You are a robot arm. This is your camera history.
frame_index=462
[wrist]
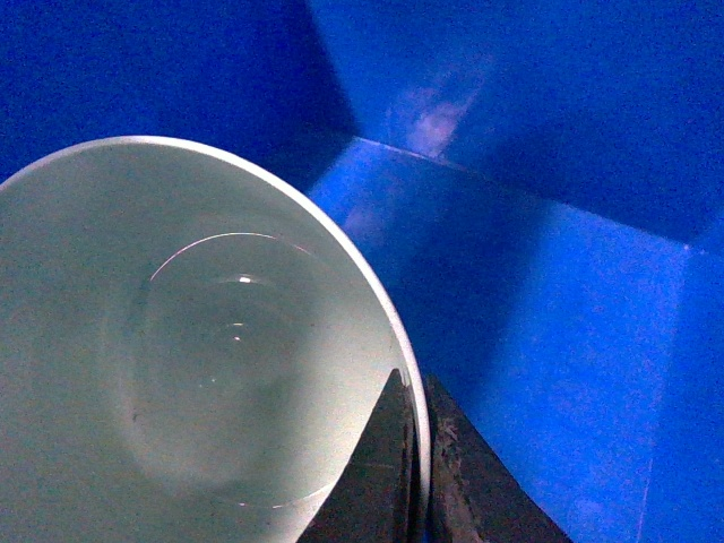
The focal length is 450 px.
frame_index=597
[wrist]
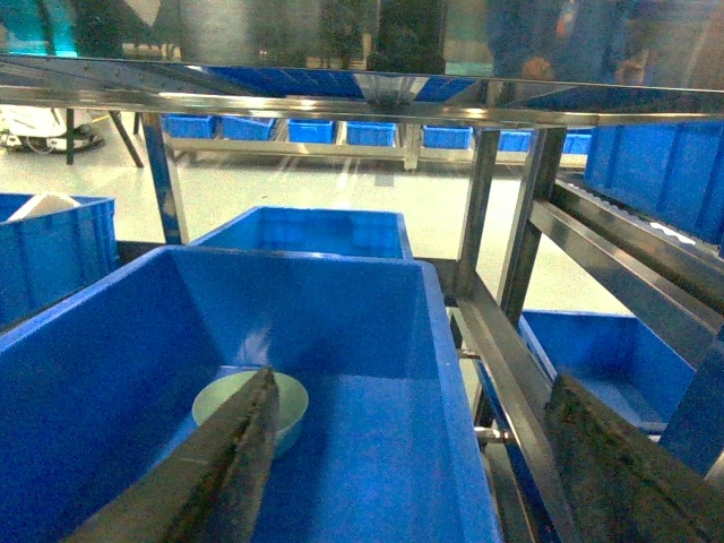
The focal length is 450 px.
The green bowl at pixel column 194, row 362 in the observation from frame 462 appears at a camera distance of 0.137 m.
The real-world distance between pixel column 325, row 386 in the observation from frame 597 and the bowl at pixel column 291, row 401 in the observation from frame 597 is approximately 0.085 m.
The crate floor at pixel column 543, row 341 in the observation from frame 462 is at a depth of 0.270 m.
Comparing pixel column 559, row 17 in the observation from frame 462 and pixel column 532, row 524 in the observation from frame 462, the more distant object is pixel column 559, row 17 in the observation from frame 462.
